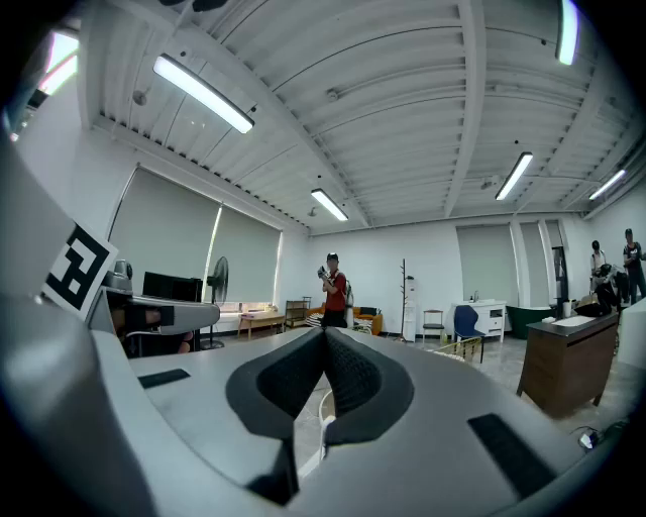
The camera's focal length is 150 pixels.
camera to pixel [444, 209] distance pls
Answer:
290.0 centimetres
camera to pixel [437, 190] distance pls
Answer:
241.7 centimetres
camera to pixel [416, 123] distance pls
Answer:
130.8 centimetres
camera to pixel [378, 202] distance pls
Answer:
313.8 centimetres
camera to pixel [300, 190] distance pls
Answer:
292.7 centimetres
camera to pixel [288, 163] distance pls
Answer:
218.4 centimetres
